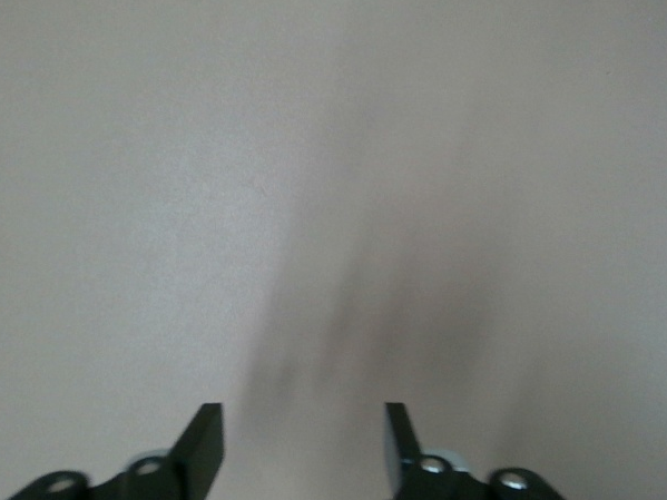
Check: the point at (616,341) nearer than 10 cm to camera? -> Nope
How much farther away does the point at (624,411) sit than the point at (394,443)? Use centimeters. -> Roughly 14.3 cm
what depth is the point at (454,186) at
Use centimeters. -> Roughly 26.4 cm
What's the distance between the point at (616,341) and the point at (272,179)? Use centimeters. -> Roughly 23.7 cm
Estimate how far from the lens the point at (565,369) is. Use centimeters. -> Roughly 26.7 cm
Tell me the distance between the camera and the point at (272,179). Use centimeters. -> Roughly 25.5 cm
